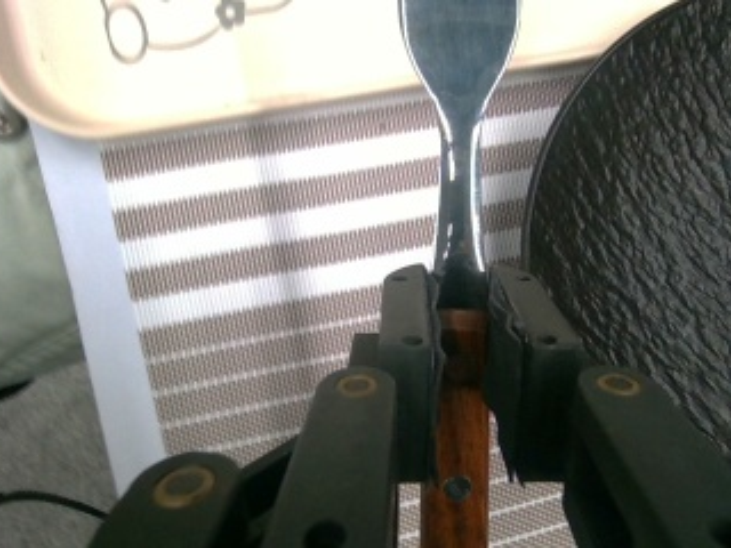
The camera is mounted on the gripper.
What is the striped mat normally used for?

Protecting a table under dishes

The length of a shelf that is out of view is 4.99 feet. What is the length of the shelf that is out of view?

The shelf is 4.99 feet long.

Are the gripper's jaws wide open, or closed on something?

Closed on something

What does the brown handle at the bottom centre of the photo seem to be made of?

It seems to be made of wood.

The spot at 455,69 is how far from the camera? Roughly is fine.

9 cm

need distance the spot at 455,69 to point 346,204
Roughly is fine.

11 cm

